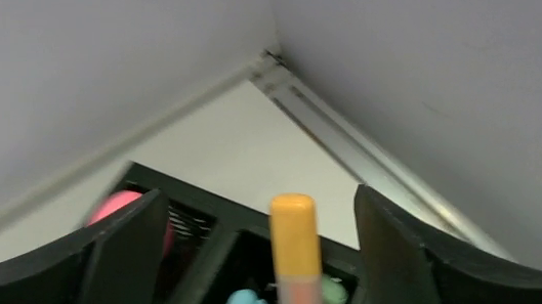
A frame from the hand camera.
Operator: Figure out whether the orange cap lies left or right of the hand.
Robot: Right.
